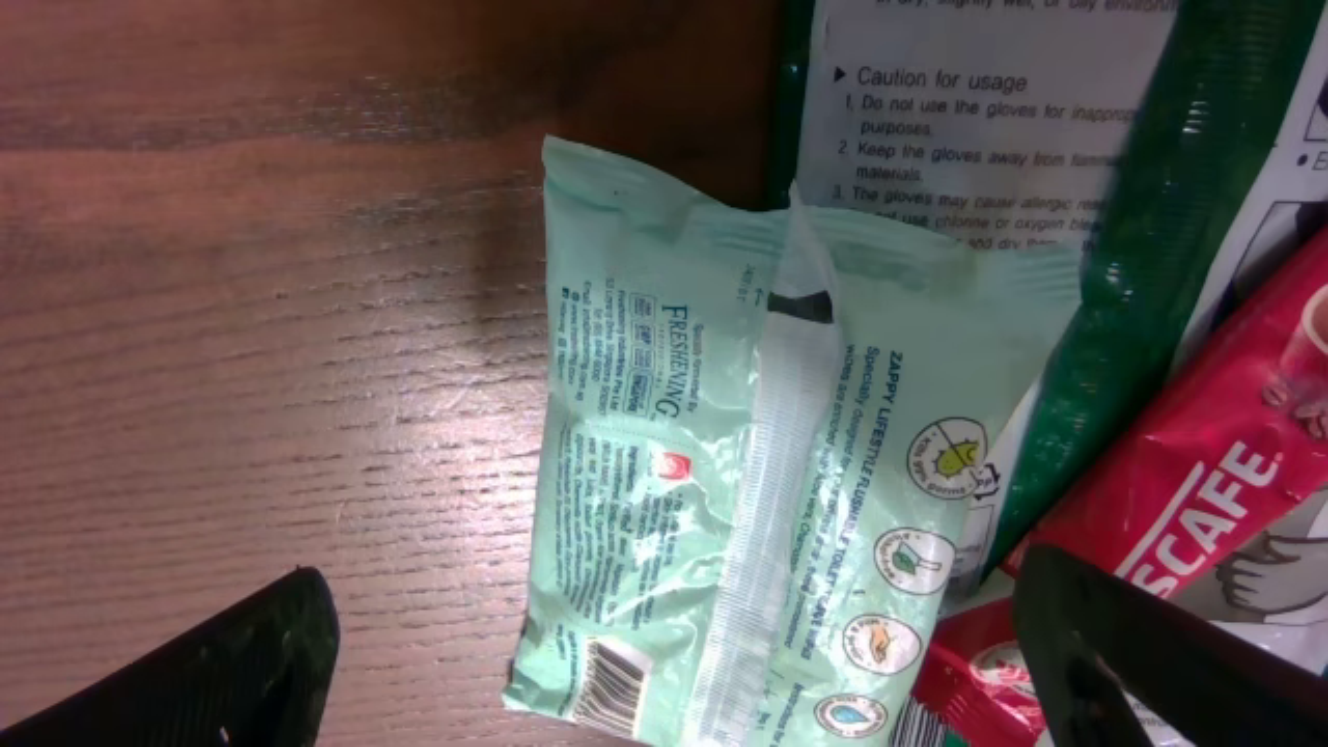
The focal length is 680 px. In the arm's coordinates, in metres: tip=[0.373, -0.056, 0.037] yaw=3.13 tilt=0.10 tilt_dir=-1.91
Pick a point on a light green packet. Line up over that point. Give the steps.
Light green packet: pixel (785, 391)
Going straight down, the gripper lands at: (653, 519)
Offset right in the picture ≈ 0.021 m
Offset up in the picture ≈ 0.026 m
Picture right, in the arm's axes = (cos(yaw), sin(yaw)) = (cos(3.13), sin(3.13)) = (-1.000, 0.012)
Picture up, in the arm's axes = (-sin(yaw), cos(yaw)) = (-0.012, -1.000)
Move = offset right × picture right + offset up × picture up = 0.021 × (-1.000, 0.012) + 0.026 × (-0.012, -1.000) = (-0.021, -0.026) m
Goal = tip + move = (0.373, -0.056) + (-0.021, -0.026) = (0.352, -0.082) m
Length of the move = √((-0.021)² + (-0.026)²) = 0.033 m
Lined up already (within 0.02 m)? 0.033 ≥ 0.02, so no
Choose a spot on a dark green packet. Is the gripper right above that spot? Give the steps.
Dark green packet: pixel (1237, 44)
Going straight down, the gripper lands at: (653, 519)
Offset right in the picture ≈ 0.089 m
Offset up in the picture ≈ 0.078 m
Picture right, in the arm's axes = (cos(yaw), sin(yaw)) = (cos(3.13), sin(3.13)) = (-1.000, 0.012)
Picture up, in the arm's axes = (-sin(yaw), cos(yaw)) = (-0.012, -1.000)
Move = offset right × picture right + offset up × picture up = 0.089 × (-1.000, 0.012) + 0.078 × (-0.012, -1.000) = (-0.090, -0.077) m
Goal = tip + move = (0.373, -0.056) + (-0.090, -0.077) = (0.283, -0.133) m
Length of the move = √((-0.090)² + (-0.077)²) = 0.118 m
Lined up (within 0.02 m)? 0.118 ≥ 0.02, so no
